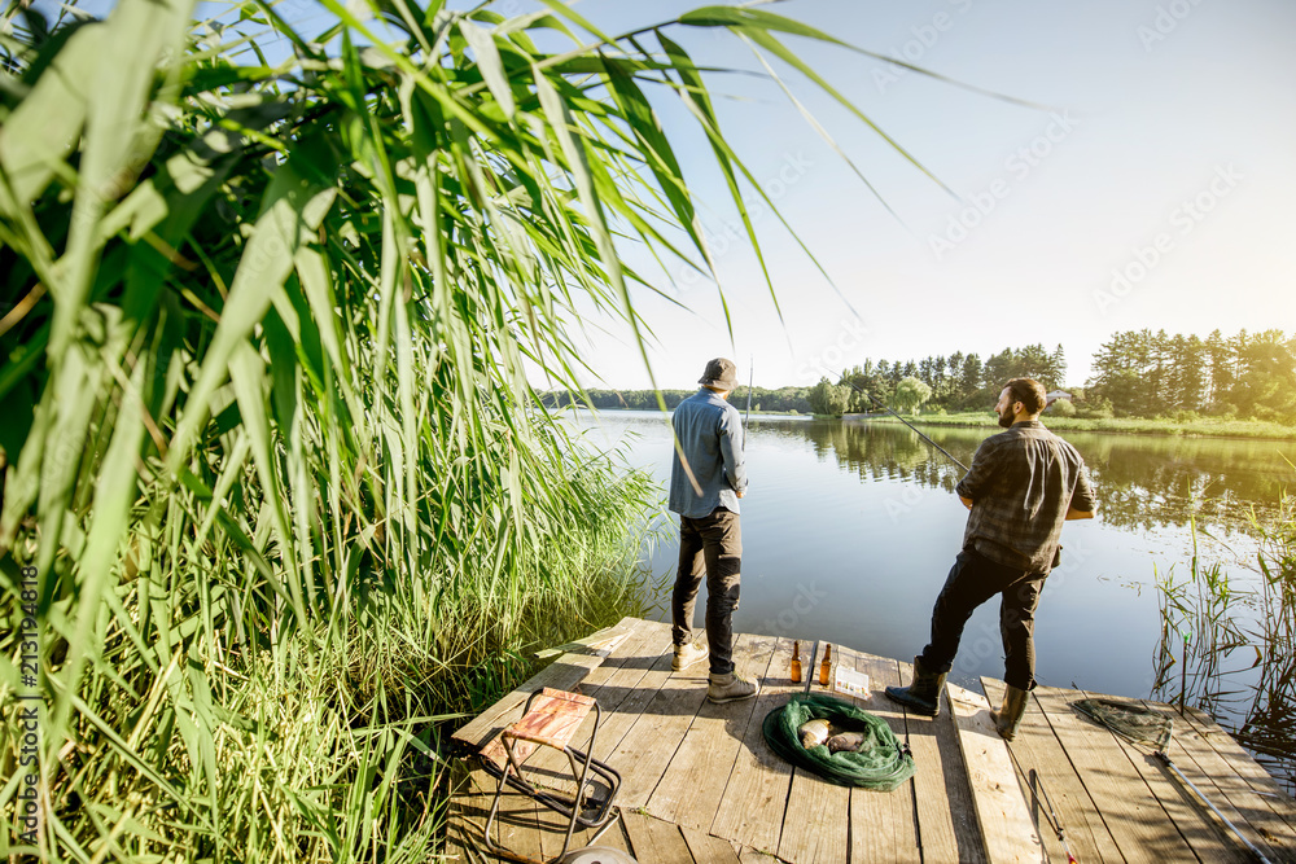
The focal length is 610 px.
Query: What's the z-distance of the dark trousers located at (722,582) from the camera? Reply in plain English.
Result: Looks like 3.11 metres.
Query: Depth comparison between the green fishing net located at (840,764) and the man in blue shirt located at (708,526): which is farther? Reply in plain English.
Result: The more distant is the man in blue shirt.
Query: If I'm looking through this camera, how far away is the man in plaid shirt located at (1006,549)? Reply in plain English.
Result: About 2.93 metres from the camera.
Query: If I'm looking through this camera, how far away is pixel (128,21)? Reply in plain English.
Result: 0.86 metres from the camera.
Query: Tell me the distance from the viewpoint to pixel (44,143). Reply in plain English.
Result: 0.85 metres from the camera.
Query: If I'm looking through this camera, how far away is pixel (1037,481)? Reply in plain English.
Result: Estimated at 2.90 metres.
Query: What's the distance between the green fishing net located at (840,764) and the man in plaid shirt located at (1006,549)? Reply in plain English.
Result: Looks like 1.30 metres.
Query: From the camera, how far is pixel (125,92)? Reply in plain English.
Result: That's 0.85 metres.
